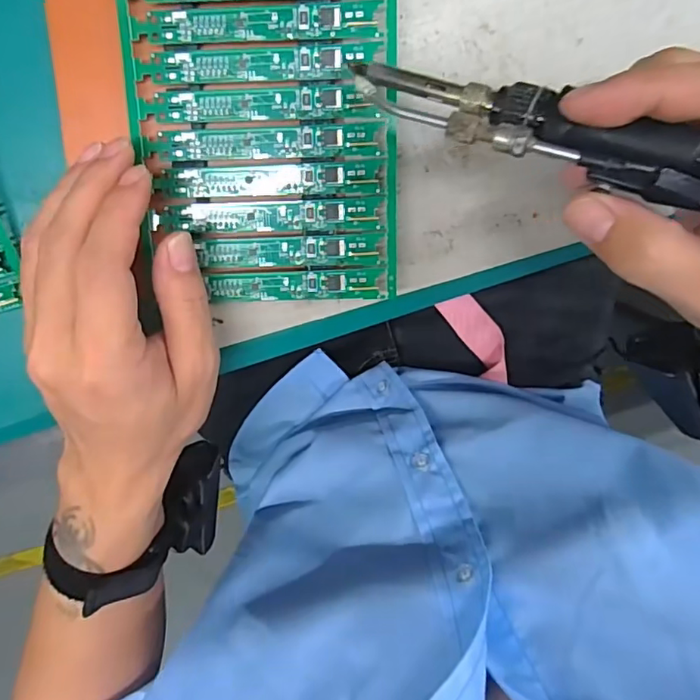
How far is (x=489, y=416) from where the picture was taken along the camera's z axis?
387 mm

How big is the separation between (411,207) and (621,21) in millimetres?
128

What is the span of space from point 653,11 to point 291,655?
351 mm

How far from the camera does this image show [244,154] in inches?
9.17

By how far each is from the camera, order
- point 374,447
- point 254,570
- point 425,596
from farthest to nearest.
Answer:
point 374,447, point 254,570, point 425,596

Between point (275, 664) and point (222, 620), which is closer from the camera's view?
point (275, 664)

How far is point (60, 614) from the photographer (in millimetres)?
305

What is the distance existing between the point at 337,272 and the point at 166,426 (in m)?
0.11

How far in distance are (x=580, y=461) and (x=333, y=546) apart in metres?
0.16

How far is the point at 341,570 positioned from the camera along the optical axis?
331 millimetres

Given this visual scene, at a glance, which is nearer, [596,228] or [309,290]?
[596,228]

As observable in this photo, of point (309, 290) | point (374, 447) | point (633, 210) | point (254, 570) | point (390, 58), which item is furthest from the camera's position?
point (374, 447)

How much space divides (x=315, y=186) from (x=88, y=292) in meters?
0.11

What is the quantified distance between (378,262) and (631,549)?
18.8 centimetres

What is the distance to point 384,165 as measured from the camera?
0.24 metres

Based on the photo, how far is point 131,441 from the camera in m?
0.24

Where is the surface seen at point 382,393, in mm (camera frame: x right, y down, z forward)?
(25, 33, 439)

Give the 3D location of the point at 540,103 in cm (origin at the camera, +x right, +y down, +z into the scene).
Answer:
(6.6, -8.6, 18.0)

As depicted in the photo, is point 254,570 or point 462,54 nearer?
point 462,54

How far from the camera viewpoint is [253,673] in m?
0.27

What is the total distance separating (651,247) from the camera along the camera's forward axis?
0.572ft

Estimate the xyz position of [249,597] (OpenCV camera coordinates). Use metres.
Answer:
(-0.059, 0.140, 0.324)

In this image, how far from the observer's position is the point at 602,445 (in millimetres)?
345
